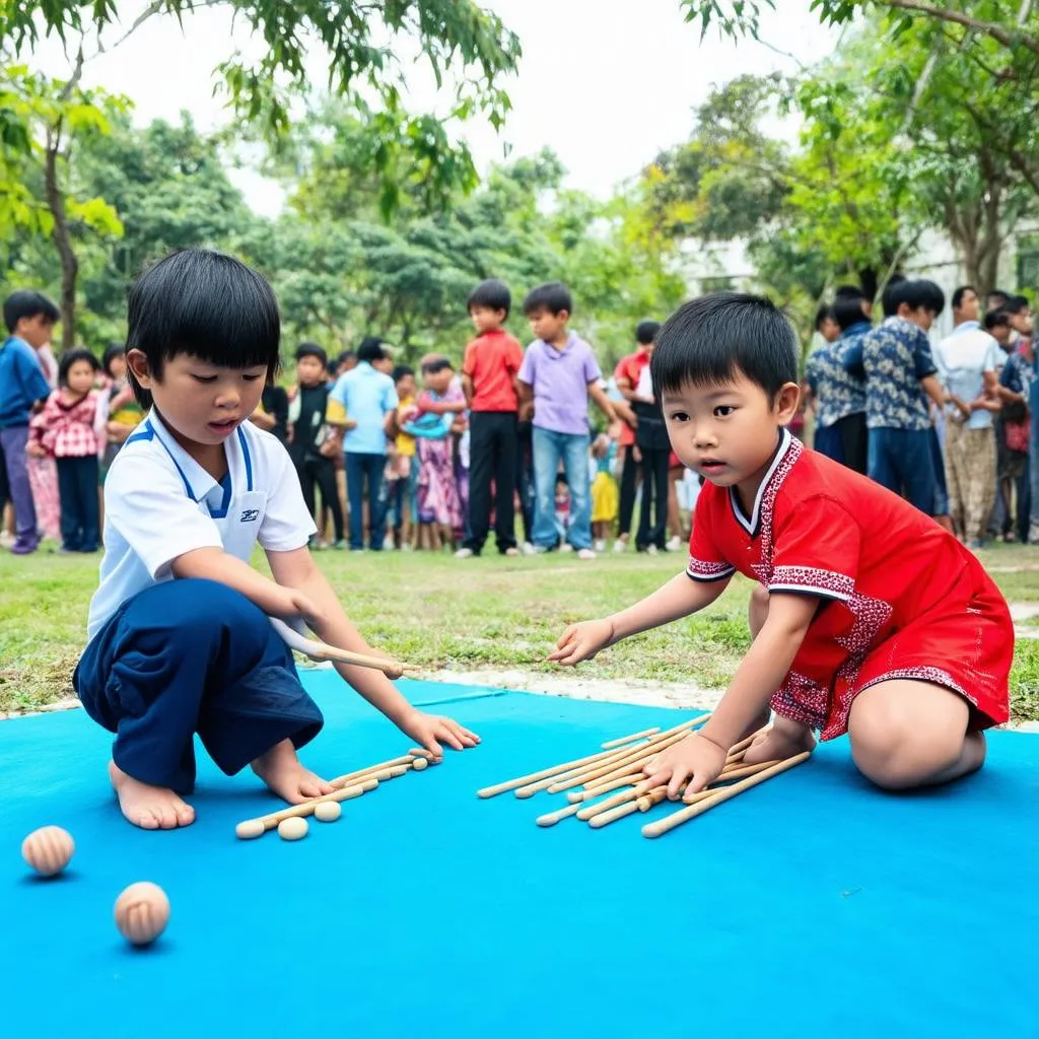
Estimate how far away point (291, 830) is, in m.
1.982
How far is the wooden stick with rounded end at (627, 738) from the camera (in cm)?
263.5
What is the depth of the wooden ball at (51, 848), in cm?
178.7
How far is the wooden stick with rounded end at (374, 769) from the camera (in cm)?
238.1
